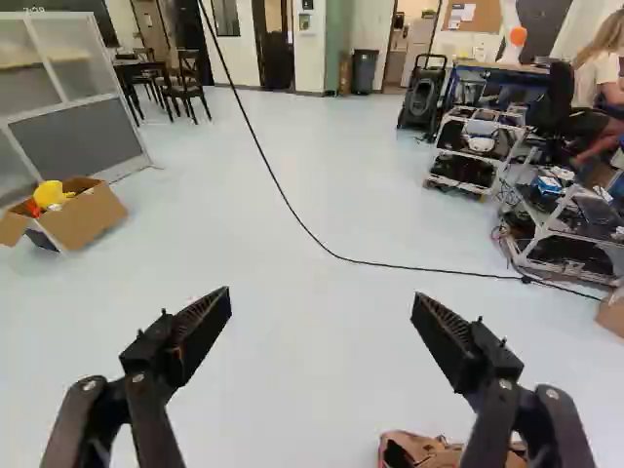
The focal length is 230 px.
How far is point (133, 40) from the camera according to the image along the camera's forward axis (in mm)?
6036

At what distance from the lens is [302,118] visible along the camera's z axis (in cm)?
407.0

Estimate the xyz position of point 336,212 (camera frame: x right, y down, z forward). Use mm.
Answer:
(139, -261, 1894)

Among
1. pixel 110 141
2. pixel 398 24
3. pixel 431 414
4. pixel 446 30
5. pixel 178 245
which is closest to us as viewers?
pixel 431 414

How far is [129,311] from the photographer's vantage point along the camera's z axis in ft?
3.749

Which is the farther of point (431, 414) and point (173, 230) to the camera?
point (173, 230)

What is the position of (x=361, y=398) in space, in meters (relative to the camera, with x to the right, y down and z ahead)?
(0.161, 0.599, 0.896)

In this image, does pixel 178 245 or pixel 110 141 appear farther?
pixel 110 141

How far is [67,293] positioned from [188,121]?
358.6 cm

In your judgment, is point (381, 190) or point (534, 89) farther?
point (534, 89)

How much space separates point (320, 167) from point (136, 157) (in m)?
1.820

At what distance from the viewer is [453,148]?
6.517 ft

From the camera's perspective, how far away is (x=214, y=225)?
5.569 feet

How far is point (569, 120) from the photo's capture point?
2.175m

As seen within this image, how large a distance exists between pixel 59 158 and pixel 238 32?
17.861 feet

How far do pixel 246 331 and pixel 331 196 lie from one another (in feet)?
4.510

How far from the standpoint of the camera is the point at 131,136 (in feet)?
6.836

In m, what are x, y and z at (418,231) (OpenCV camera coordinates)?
(0.739, -0.094, 1.728)

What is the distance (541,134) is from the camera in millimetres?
2481

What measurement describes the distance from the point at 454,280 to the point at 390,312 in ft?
1.632

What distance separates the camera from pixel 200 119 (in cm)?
392.5

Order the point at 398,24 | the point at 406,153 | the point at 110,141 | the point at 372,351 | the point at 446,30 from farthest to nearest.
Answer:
the point at 398,24 > the point at 446,30 > the point at 406,153 > the point at 110,141 > the point at 372,351

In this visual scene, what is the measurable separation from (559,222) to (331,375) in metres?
1.507
